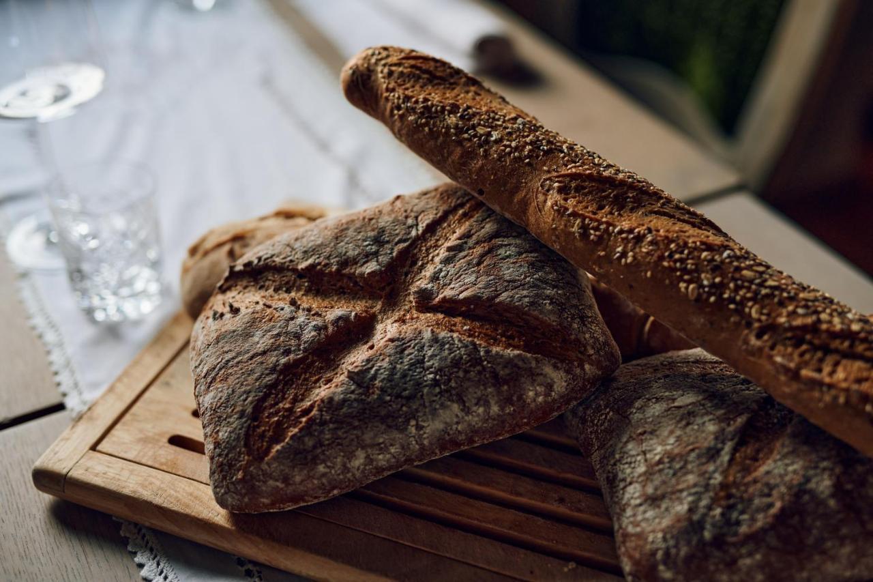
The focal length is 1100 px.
> For the glass tumbler located at <108, 237> and the dark crusty bread located at <387, 346>, whose distance to the camera is larger?
The more distant is the glass tumbler.
> Ignore everything else; how wide is the glass tumbler located at <108, 237>, in m? No need to be exact.
Approximately 0.06 m.
> How much length does the glass tumbler located at <108, 237> have, in m? No need to be exact.
Estimated 0.10 m.
